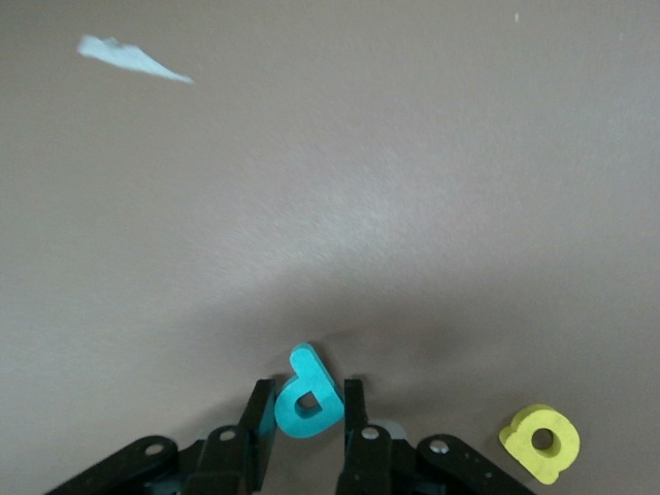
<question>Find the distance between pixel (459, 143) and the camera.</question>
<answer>About 16.8 cm</answer>
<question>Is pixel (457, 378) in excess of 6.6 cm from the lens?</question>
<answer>Yes</answer>
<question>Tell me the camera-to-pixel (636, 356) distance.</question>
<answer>About 16.0 cm</answer>
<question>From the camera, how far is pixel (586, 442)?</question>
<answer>About 16.0 cm</answer>
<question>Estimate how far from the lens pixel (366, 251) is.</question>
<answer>About 16.8 cm</answer>
